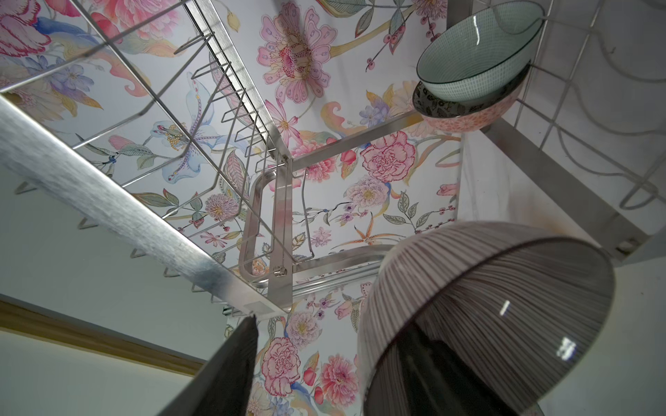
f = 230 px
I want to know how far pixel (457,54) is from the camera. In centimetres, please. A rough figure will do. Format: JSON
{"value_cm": 28}

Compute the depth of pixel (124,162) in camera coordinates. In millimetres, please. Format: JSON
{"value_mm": 526}

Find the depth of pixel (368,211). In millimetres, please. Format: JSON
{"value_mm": 710}

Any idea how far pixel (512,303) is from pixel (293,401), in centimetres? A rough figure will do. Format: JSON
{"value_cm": 84}

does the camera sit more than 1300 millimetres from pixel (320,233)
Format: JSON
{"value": false}

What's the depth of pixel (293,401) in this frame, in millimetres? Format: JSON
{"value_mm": 732}

